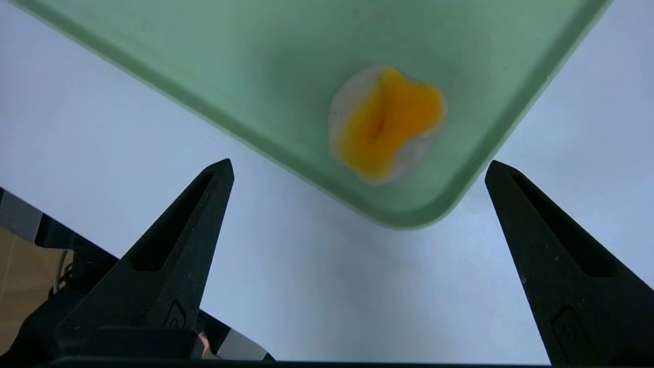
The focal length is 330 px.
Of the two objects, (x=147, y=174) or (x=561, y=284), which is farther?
(x=147, y=174)

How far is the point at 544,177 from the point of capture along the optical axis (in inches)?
7.33

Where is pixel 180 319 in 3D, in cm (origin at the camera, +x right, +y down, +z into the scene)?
(-3.5, 3.1, 7.8)

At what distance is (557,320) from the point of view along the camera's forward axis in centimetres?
7.8

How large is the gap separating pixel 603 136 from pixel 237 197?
8.51 inches

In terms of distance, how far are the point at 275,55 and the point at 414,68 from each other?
0.080m

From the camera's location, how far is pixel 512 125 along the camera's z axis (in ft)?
0.585

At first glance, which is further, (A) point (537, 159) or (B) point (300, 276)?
(B) point (300, 276)

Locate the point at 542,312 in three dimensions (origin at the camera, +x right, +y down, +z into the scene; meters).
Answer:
(0.055, 0.033, 0.085)

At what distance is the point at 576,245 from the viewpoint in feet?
0.265

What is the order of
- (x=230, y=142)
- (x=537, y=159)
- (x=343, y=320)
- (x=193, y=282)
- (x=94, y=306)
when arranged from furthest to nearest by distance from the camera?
(x=343, y=320)
(x=230, y=142)
(x=537, y=159)
(x=193, y=282)
(x=94, y=306)

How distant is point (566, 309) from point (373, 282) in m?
0.154

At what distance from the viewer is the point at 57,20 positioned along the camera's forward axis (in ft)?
0.684

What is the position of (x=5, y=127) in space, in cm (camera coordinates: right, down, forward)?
(-23.7, -4.3, 24.1)

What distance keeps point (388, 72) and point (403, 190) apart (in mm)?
74

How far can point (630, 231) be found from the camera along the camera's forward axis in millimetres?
186

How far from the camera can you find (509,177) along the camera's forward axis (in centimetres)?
10.4

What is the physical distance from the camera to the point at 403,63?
18.2cm

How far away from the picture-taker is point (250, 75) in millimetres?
198

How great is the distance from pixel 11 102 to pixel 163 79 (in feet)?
0.409

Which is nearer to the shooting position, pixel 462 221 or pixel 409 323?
pixel 462 221

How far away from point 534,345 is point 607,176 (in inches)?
4.56

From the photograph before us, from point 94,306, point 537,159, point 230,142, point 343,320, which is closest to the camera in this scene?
point 94,306
